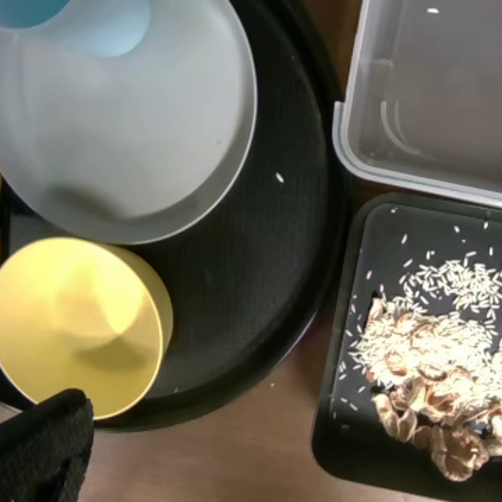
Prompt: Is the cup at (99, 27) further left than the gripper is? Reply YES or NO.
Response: YES

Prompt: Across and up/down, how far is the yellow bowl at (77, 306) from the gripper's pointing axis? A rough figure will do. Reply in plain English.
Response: Move the gripper 7 in to the left and 4 in down.

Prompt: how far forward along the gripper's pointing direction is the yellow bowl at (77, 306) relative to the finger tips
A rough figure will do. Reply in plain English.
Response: The yellow bowl at (77, 306) is 8 in ahead.

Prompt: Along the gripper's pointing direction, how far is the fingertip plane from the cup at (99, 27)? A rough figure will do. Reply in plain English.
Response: About 8 in.

